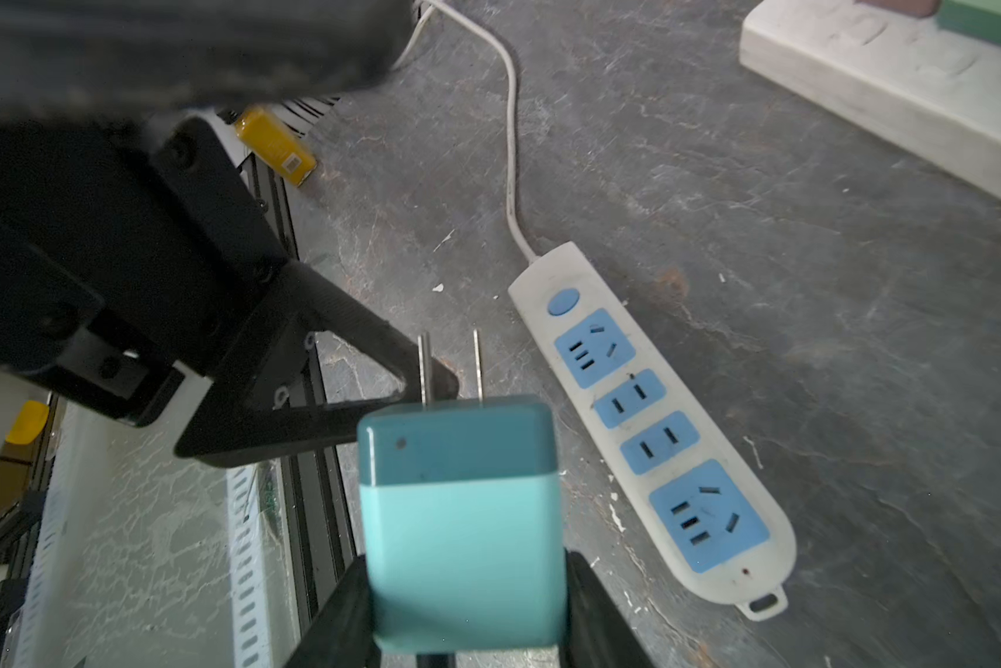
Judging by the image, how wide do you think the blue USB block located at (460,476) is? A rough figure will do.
approx. 38 millimetres

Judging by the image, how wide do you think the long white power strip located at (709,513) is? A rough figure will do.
approx. 51 millimetres

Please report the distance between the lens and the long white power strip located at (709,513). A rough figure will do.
approx. 170 millimetres

